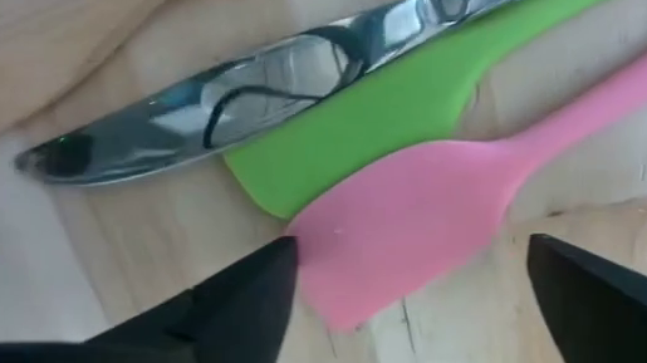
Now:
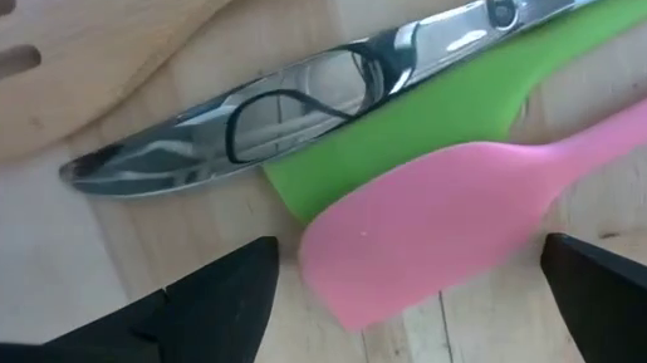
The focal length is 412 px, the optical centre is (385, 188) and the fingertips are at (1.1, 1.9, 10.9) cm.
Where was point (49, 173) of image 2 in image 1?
[2, 162]
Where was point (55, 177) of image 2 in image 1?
[9, 165]
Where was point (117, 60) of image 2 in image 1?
[69, 44]
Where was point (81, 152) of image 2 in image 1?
[35, 139]
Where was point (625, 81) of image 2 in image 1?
[569, 66]
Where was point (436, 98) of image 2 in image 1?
[391, 85]
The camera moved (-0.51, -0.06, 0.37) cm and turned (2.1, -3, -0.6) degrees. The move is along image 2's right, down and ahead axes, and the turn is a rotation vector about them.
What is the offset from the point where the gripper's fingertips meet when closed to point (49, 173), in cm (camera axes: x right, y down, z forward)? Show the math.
In image 1: (2, 162)
Lens distortion: small
With the camera's turn undone = (2, 162) rotated by (-2.1, 3, 0.6) degrees = (41, 174)
Parallax in x = 41 - 49 = -8 px, too small to triangulate
Depth: about 9.8 cm
Right of the camera = (x - centre x) * depth / focal length = (49 - 385) * 9.8 / 412 = -8.0 cm
Down from the camera = (y - centre y) * depth / focal length = (173 - 188) * 9.8 / 412 = -0.4 cm
From the fingertips = (right, down, depth) - fingertips = (-8.0, -0.4, 9.8) - (1.1, 1.9, 10.9) = (-9.1, -2.3, -1.1) cm
Would closing now pinch that exact spot? no
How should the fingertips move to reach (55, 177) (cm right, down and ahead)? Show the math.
In image 1: (9, 165)
Lens distortion: small
With the camera's turn undone = (9, 165) rotated by (-2.1, 3, 0.6) degrees = (47, 177)
Parallax in x = 47 - 55 = -8 px, too small to triangulate
Depth: about 9.9 cm
Right of the camera = (x - centre x) * depth / focal length = (55 - 385) * 9.9 / 412 = -7.9 cm
Down from the camera = (y - centre y) * depth / focal length = (177 - 188) * 9.9 / 412 = -0.3 cm
From the fingertips = (right, down, depth) - fingertips = (-7.9, -0.3, 9.9) - (1.1, 1.9, 10.9) = (-9.0, -2.2, -1.0) cm
Would closing now pinch that exact spot? no
